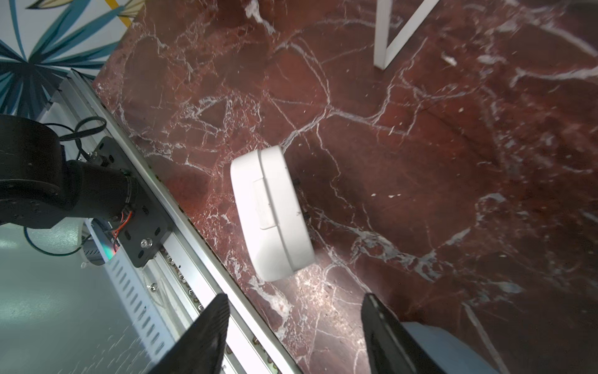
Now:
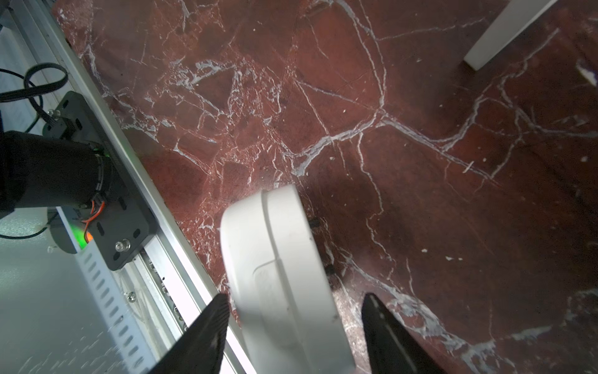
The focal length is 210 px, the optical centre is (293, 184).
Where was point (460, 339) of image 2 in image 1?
[410, 255]
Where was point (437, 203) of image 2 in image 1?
[376, 159]
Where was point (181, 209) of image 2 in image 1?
[192, 207]
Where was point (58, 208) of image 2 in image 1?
[90, 228]
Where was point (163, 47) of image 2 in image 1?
[175, 94]
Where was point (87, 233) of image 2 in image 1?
[115, 243]
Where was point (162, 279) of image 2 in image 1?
[178, 267]
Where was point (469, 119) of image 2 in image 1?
[386, 100]
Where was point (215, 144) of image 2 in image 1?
[216, 152]
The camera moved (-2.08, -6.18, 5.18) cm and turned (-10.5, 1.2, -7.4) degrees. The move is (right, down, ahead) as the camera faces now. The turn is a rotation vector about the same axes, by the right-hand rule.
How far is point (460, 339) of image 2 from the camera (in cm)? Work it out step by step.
Match in image 1: (410, 255)
Lens distortion: small, but non-square pixels can throw off triangulation
Depth by eye ≈ 14.2 cm
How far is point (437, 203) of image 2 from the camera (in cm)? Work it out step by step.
Match in image 1: (376, 159)
Lens distortion: small
Without the rotation = (376, 159) rotated by (10.5, -1.2, 7.4) degrees = (379, 130)
Disparity in y = 130 − 203 = -73 px
Pixels from centre = 130 − 184 = -54 px
Depth = (focal length × move down − pixels from centre × move ahead) / disparity = (210 × (-6.18) − (-54) × 5.18) / (-73) = (-1297.8 − (-279.72)) / (-73) = -1018.08 / (-73) = 13.9 cm
